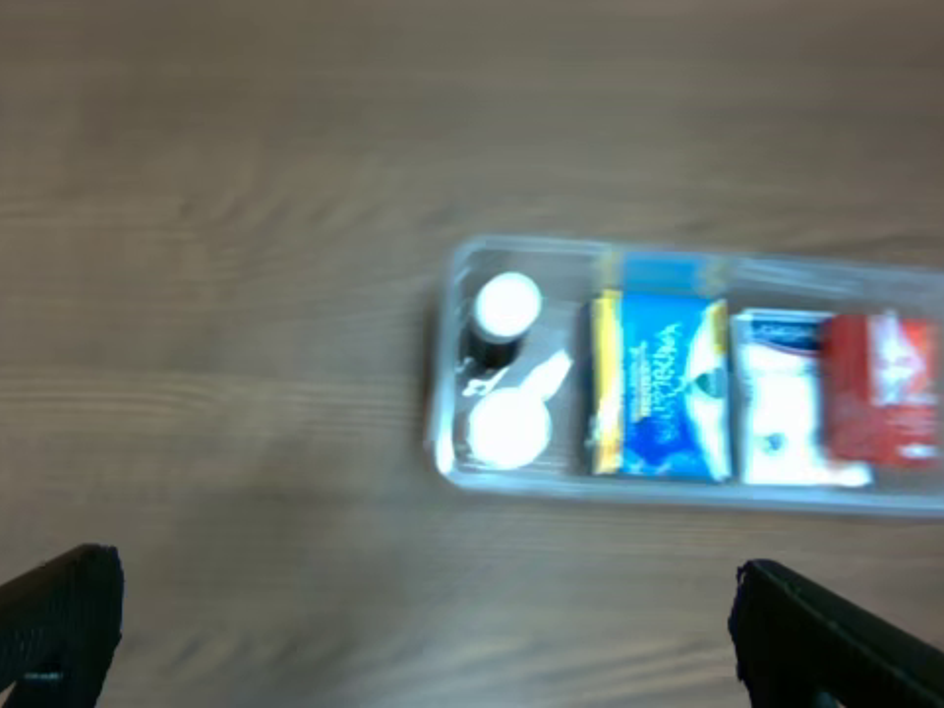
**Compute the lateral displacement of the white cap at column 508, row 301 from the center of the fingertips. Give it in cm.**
Right by 4.2 cm.

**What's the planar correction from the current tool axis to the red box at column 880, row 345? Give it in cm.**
Right by 26.0 cm, down by 8.2 cm.

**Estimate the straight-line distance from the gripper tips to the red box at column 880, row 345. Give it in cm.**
Around 37.5 cm.

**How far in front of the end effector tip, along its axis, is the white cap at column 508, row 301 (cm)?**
Around 22.6 cm.

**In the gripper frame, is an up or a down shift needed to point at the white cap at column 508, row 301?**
Down.

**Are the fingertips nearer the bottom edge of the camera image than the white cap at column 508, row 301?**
Yes.

